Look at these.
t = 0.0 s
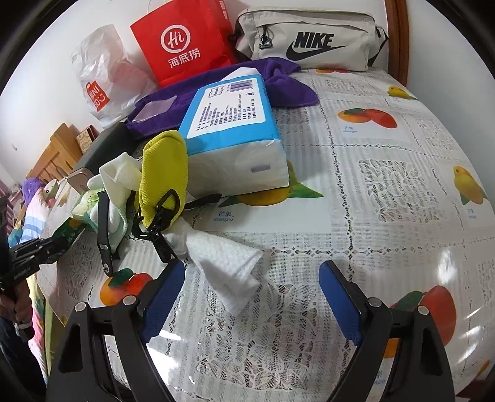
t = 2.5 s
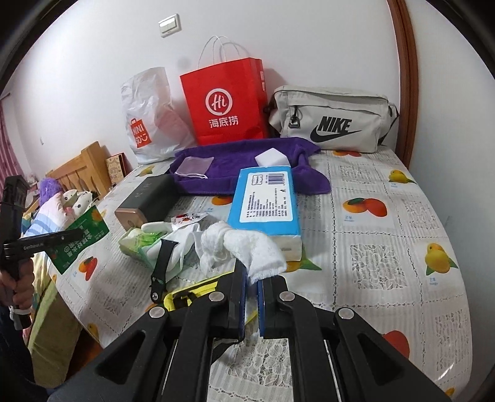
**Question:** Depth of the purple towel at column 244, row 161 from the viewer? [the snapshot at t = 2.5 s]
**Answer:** ~47.5 centimeters

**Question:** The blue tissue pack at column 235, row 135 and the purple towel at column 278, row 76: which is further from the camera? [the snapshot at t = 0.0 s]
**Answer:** The purple towel

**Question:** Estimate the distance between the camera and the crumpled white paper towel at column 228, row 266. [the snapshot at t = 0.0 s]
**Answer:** ~11.9 centimeters

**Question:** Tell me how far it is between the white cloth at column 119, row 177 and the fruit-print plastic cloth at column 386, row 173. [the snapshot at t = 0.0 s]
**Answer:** ~24.5 centimeters

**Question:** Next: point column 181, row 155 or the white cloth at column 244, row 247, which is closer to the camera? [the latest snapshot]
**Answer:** The white cloth at column 244, row 247

